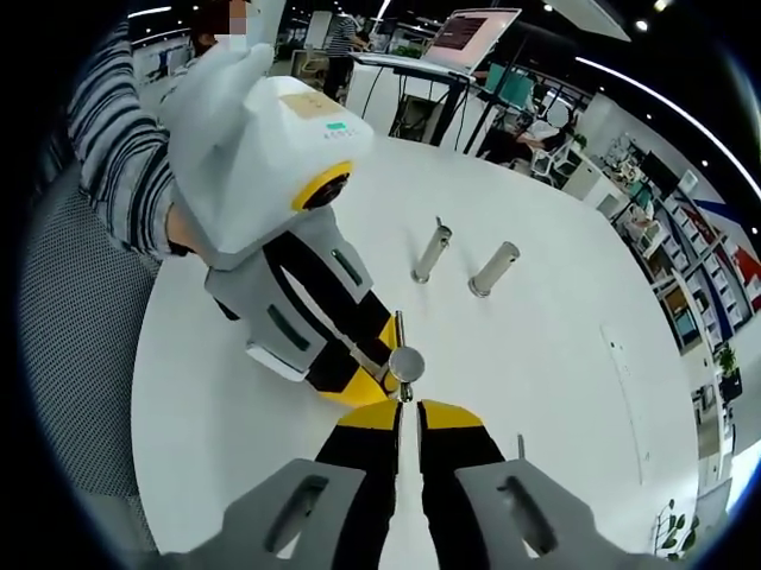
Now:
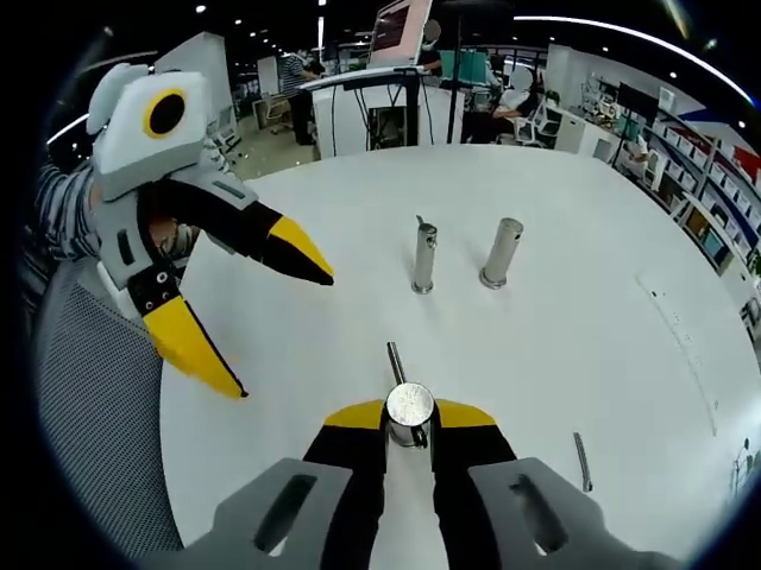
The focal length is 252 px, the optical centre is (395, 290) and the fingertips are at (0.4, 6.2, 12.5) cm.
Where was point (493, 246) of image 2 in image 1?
[489, 261]
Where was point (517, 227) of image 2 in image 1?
[515, 252]
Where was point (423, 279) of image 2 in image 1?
[424, 271]
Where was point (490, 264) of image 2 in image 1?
[481, 275]
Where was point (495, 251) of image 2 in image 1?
[489, 266]
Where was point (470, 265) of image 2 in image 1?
[463, 271]
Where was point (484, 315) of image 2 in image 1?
[465, 316]
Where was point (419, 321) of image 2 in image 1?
[414, 304]
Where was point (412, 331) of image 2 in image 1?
[408, 310]
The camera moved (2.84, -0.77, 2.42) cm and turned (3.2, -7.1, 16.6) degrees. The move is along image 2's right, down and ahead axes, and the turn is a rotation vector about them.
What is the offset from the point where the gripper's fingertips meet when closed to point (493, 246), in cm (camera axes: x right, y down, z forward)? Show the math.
Same point in image 1: (489, 261)
Lens distortion: small
Without the rotation = (489, 261) rotated by (-3.2, 7.1, -16.6) degrees = (514, 242)
Parallax in x = 514 - 493 = 21 px
Pixels from centre = 514 - 395 = 119 px
Depth = (focal length · move right - pixels from centre · move ahead) / parallax = (252 · 2.84 - 119 · 2.42) / 21 = (715.68 - 287.98) / 21 = 427.7 / 21 = 20.4 cm
Right of the camera ≈ 8.4 cm
Down from the camera ≈ -3.8 cm
Offset = (right, down, depth) - fingertips = (8.4, -3.8, 20.4) - (0.4, 6.2, 12.5) = (8.0, -10.0, 7.9) cm
Between the fingers? no
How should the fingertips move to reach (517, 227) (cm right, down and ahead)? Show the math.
Same point in image 1: (515, 252)
Lens distortion: noticeable, but triangulation still works here
Without the rotation = (515, 252) rotated by (-3.2, 7.1, -16.6) degrees = (539, 225)
Parallax in x = 539 - 517 = 22 px
Pixels from centre = 539 - 395 = 144 px
Depth = (focal length · move right - pixels from centre · move ahead) / parallax = (252 · 2.84 - 144 · 2.42) / 22 = (715.68 - 348.48) / 22 = 367.2 / 22 = 16.7 cm
Right of the camera ≈ 9.0 cm
Down from the camera ≈ -4.6 cm
Offset = (right, down, depth) - fingertips = (9.0, -4.6, 16.7) - (0.4, 6.2, 12.5) = (8.6, -10.8, 4.2) cm
Between the fingers? no
